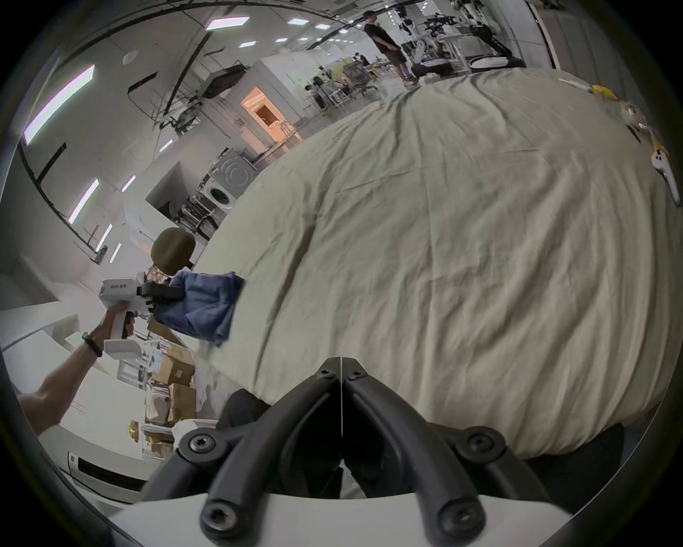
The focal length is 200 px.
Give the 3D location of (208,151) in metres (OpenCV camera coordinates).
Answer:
(-4.792, -4.402, 5.379)

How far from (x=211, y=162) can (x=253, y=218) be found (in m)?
7.587

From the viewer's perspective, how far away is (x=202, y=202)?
5489mm

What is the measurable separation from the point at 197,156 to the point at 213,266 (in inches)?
299.30

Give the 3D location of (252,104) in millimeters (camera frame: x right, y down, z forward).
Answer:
(-3196, -6042, 5074)

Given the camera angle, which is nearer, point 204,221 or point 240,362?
point 240,362

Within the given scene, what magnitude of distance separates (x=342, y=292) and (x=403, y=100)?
0.778 metres

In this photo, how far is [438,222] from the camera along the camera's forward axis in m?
0.218

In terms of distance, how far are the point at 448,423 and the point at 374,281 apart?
6.41 inches

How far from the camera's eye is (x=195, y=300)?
1.285 feet

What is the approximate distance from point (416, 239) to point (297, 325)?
0.600 feet

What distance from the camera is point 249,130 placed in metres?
5.801

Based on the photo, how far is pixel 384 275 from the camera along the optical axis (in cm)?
22.4

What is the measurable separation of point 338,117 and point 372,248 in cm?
468.1

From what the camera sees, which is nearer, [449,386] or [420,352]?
[449,386]

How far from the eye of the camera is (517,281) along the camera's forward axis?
0.448ft

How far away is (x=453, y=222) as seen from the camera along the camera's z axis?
20.6cm

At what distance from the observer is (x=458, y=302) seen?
161 mm

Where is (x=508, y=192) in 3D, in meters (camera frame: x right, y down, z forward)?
(0.204, -0.099, 0.178)

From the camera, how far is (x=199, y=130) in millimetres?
4916

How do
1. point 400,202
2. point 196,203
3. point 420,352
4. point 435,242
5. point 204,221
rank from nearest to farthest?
point 420,352
point 435,242
point 400,202
point 204,221
point 196,203

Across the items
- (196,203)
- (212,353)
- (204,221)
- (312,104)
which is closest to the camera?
(212,353)

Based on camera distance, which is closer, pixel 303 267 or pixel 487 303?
pixel 487 303
